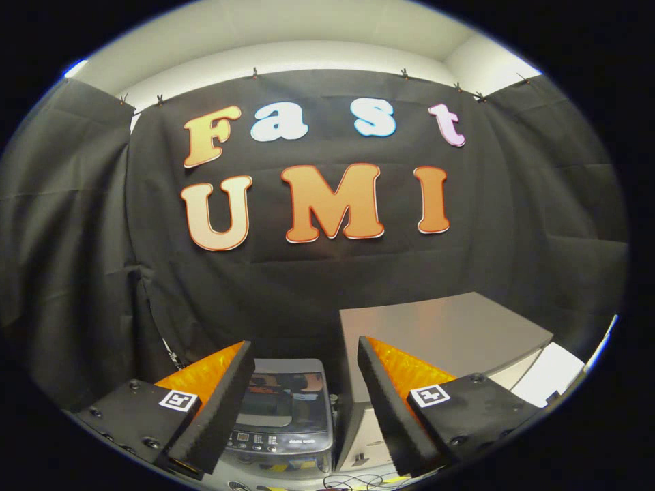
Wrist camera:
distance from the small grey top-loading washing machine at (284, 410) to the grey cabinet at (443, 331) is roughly 46.8 cm
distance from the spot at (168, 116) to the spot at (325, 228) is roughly 109.8 cm
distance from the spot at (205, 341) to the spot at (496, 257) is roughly 157.5 cm
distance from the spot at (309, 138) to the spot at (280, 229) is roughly 45.0 cm
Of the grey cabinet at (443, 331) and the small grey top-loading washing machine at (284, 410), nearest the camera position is the grey cabinet.
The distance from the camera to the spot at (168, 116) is 75.8 cm.
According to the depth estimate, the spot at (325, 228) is 85.5 cm from the camera.
